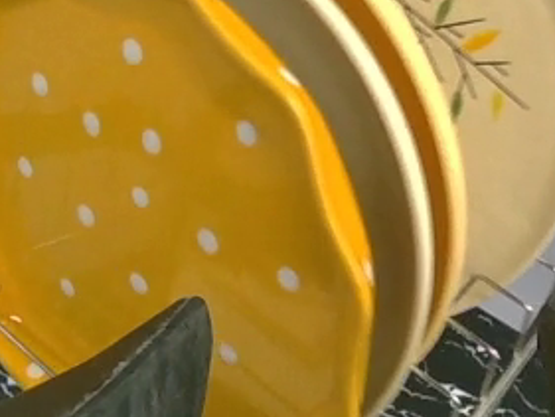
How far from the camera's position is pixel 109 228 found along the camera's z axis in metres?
0.269

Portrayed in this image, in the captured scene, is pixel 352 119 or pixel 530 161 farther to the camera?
pixel 530 161

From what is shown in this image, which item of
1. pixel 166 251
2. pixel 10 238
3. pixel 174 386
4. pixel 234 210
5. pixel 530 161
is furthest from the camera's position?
pixel 10 238

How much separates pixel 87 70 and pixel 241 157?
0.063 metres

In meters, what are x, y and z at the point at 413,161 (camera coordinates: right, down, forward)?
(0.037, -0.013, 0.203)

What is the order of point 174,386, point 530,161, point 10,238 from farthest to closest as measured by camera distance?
point 10,238
point 530,161
point 174,386

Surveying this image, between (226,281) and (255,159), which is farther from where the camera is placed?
(226,281)

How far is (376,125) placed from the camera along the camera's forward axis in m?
0.202

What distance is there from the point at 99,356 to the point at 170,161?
133 millimetres

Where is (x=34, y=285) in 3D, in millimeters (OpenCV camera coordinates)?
(-91, 29, 307)

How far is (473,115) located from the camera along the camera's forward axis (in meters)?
0.292

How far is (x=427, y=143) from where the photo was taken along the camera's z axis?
0.208m

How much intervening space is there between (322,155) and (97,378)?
0.336 feet

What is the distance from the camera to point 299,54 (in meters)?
0.210

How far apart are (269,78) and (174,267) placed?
87 mm

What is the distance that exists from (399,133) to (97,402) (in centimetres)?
12.6

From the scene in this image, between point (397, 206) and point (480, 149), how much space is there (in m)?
0.101

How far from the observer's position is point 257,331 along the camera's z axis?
0.777ft

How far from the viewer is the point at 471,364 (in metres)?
0.761

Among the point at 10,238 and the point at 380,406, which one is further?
the point at 10,238

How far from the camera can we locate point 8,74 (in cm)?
27.4

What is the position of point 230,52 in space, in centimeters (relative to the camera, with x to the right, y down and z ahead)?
(-1.1, -3.8, 19.4)

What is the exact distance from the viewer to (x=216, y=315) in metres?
0.248
